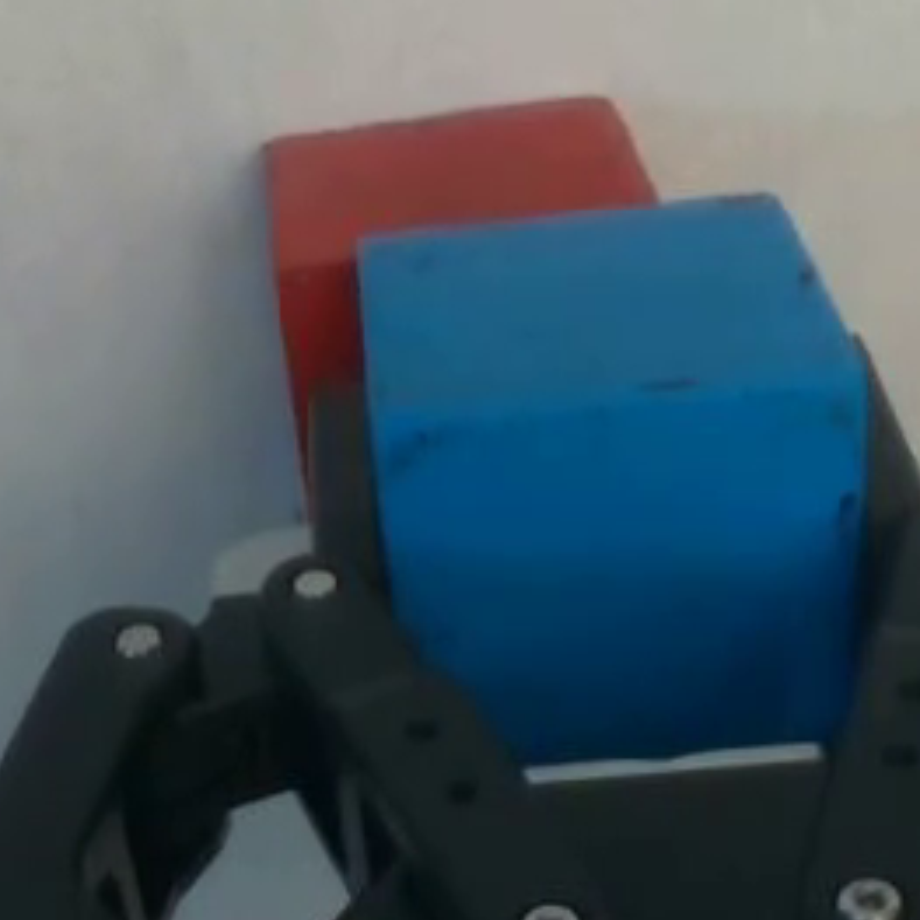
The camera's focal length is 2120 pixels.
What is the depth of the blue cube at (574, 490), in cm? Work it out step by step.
Actual span ≈ 4.4 cm
Endpoints: (380, 512), (870, 458)
Apparent span = √((870 − 380)² + (512 − 458)²) = 493 px
Distance = focal length × actual span ÷ apparent span = 2120 × 4.4 ÷ 493 = 18.9 cm
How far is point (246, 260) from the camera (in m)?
0.305
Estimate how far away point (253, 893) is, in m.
0.370
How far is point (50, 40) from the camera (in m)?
0.287
